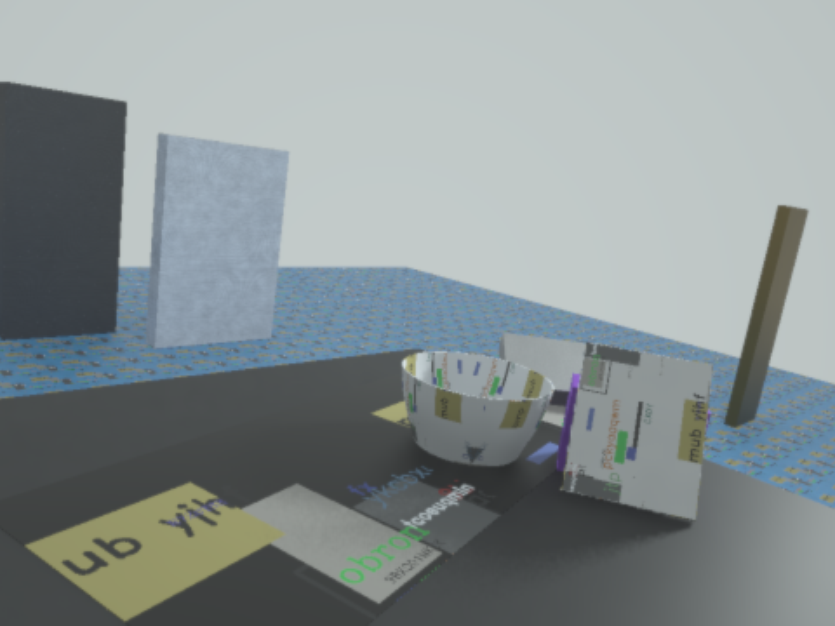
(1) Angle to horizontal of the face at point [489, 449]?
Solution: 69°
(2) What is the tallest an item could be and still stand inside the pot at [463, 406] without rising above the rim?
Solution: 6.3 cm
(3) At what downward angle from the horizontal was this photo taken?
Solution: 11°
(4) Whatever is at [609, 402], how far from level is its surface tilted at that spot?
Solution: 62°
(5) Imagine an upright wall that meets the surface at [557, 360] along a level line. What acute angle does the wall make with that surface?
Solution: 62°
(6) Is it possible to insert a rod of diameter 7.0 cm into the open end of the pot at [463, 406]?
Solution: Yes
